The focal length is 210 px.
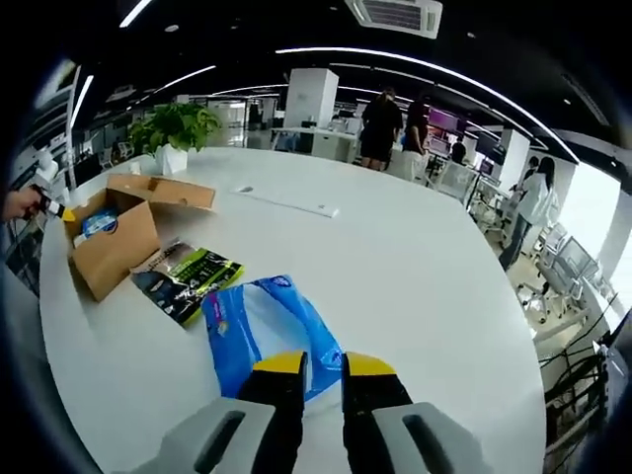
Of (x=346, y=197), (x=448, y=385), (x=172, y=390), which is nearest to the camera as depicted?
(x=172, y=390)

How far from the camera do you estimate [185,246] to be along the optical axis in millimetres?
290

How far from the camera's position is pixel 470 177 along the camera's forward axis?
1.798 meters

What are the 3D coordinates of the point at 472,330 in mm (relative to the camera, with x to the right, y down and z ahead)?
(211, 108, 229)

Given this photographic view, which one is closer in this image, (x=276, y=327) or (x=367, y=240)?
(x=276, y=327)

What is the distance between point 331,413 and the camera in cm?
14.3

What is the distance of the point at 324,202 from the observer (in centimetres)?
49.9

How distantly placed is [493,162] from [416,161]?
5.791ft

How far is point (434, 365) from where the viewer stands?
0.186m

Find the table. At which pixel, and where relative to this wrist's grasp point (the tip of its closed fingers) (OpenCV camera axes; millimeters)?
(434, 276), offset (177, -17, 191)

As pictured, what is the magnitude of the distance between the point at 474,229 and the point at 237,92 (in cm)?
730.9

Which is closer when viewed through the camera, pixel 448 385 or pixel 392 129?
pixel 448 385

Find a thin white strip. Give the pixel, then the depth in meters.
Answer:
(286, 201), 0.472 meters

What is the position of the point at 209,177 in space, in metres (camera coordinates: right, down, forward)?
(-0.386, -0.260, 0.594)

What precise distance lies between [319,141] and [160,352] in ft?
11.024

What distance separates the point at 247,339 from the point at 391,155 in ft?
9.986

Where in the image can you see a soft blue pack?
(296, 317)

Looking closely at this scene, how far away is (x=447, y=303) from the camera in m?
0.270

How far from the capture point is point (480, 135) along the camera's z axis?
2.311m

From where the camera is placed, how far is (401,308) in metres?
0.255

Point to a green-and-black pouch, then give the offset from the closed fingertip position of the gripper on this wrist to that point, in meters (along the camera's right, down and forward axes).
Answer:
(193,280), offset (-0.186, -0.020, 0.109)
